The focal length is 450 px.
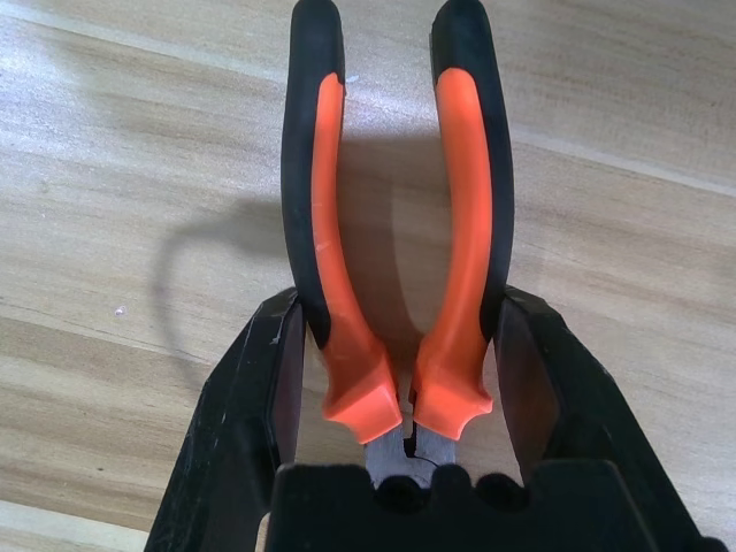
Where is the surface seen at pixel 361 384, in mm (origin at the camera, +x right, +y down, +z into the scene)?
(-1, 26, 106)

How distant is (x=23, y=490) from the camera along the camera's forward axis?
13.2cm

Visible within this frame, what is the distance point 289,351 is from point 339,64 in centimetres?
6.6

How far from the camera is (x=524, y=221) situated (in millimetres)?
117

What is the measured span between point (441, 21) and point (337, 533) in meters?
0.100

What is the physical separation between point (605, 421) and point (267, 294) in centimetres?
8.3

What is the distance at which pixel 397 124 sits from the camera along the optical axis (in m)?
0.115

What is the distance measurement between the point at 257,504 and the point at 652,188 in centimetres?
11.7

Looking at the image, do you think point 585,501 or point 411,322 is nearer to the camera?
point 585,501

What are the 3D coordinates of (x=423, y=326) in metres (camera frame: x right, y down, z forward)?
(0.016, 0.014, 0.123)

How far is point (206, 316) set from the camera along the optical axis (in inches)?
4.85

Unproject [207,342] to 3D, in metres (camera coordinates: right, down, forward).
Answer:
(-0.043, 0.019, 0.124)

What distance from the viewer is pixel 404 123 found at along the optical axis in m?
0.115

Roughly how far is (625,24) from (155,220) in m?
0.127

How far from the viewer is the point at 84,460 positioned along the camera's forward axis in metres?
0.130

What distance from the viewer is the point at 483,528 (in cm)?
5.4

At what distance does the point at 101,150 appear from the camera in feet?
0.387

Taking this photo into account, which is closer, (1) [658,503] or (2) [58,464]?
(1) [658,503]

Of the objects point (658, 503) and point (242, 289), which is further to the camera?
point (242, 289)

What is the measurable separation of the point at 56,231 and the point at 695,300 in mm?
170

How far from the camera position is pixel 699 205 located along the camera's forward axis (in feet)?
0.379
